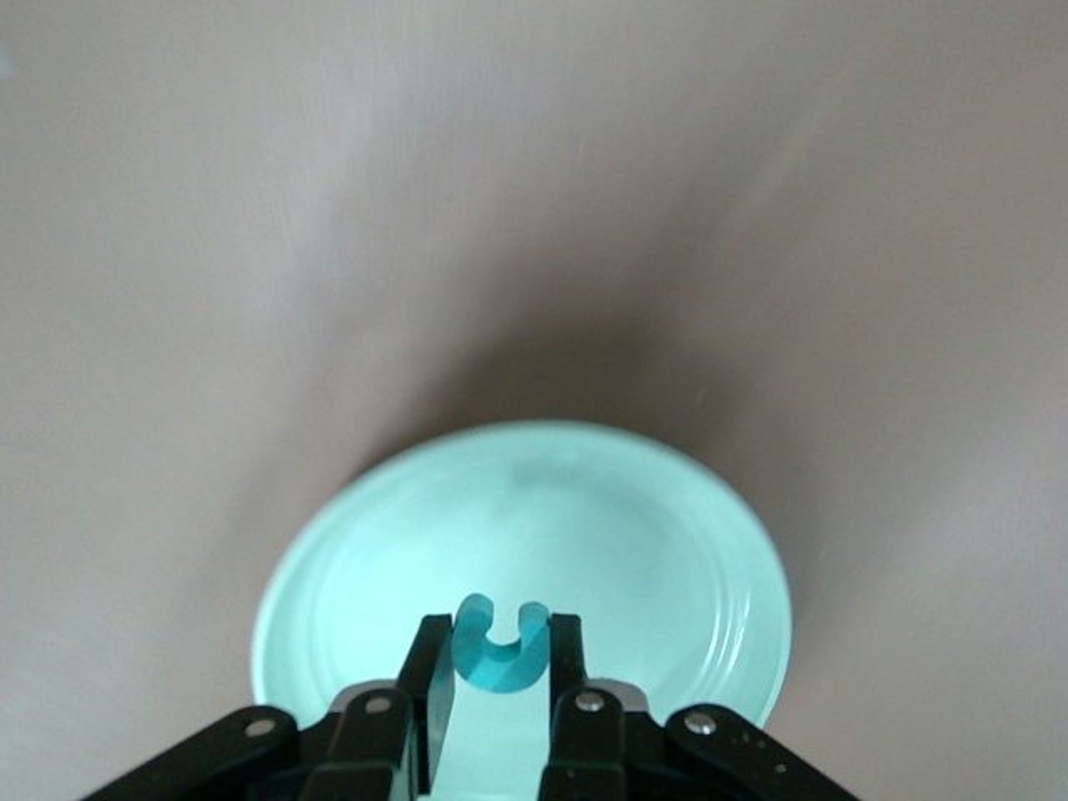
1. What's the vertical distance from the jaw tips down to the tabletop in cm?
roughly 8.0 cm
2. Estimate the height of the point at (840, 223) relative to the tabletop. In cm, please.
roughly 0.0 cm
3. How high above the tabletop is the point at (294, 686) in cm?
roughly 1.7 cm
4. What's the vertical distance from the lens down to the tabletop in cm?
roughly 21.7 cm
